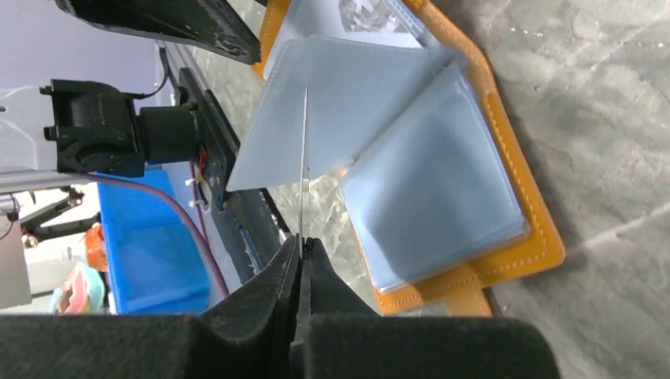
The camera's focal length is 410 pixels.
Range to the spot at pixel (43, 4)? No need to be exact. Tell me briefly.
Roughly 55 centimeters.
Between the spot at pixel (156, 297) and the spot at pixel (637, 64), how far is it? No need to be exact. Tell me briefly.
Looks like 53 centimeters.
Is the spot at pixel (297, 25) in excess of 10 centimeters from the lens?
Yes.
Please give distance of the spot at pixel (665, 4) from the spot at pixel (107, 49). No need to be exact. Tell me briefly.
Around 71 centimeters.
